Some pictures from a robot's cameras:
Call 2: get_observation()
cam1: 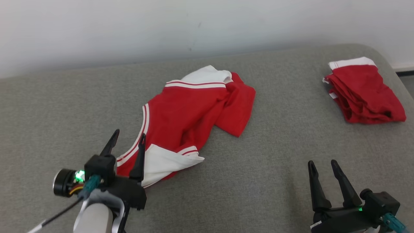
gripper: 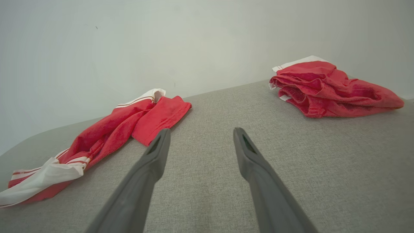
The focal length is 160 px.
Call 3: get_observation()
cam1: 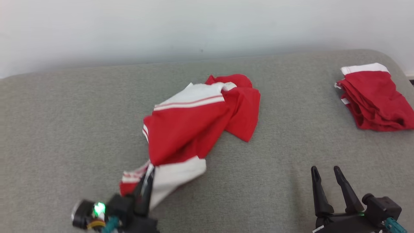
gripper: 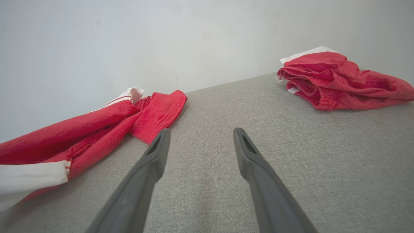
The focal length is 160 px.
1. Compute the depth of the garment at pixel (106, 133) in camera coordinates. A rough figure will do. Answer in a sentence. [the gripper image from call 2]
The camera is 29 centimetres from the garment at pixel (106, 133).
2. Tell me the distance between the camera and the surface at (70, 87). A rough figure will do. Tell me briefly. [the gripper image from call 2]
61 centimetres from the camera.
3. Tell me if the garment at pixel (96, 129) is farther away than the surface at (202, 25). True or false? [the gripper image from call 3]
False
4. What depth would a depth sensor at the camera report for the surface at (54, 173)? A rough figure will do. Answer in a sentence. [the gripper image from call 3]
The depth is 21 centimetres.
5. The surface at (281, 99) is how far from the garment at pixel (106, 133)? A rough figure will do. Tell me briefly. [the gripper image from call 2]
Straight line: 34 centimetres.
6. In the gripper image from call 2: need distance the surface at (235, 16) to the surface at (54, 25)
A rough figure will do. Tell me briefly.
Roughly 59 centimetres in a straight line.
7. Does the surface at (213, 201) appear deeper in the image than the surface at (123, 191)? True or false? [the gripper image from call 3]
True
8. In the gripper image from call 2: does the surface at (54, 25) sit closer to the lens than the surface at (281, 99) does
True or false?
False
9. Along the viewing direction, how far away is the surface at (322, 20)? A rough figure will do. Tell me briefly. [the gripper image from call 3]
47 centimetres.
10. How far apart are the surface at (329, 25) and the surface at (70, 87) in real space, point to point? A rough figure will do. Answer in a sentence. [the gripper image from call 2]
They're about 95 centimetres apart.
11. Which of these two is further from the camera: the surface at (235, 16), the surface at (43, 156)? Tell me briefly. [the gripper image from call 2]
the surface at (235, 16)
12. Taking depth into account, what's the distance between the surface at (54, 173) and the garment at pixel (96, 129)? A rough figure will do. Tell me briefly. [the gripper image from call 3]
Around 9 centimetres.
